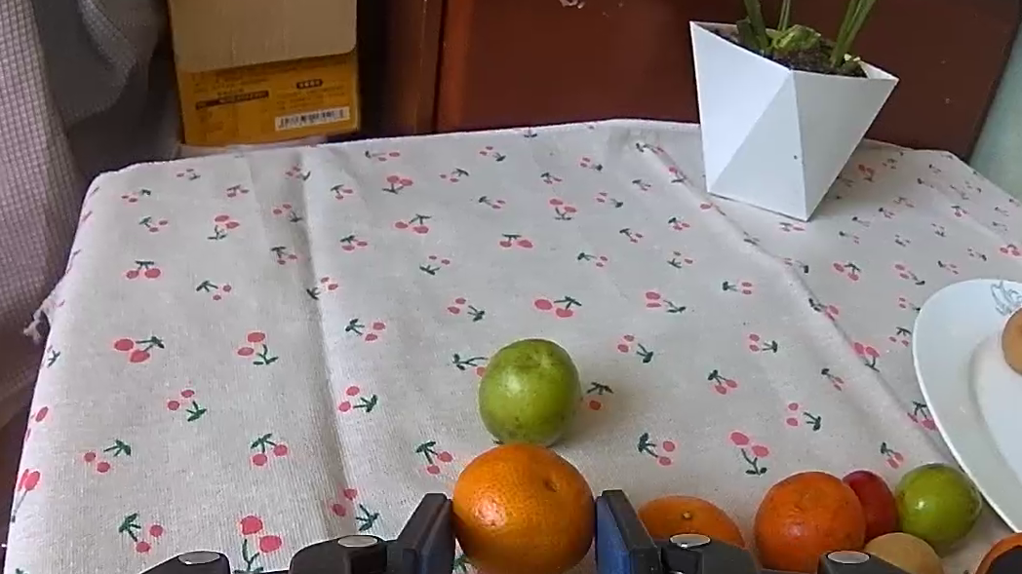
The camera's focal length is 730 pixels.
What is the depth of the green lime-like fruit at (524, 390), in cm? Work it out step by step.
Physical span: about 2.8 cm
Endpoints: (478, 386), (580, 395)
Span in pixels = sqrt((580 - 478)^2 + (395 - 386)^2) = 102 px
Distance = focal length * physical span / span in pixels = 730 * 2.8 / 102 = 20.0 cm
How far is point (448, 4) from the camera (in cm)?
33.8
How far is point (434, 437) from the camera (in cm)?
21.1
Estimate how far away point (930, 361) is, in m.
0.254
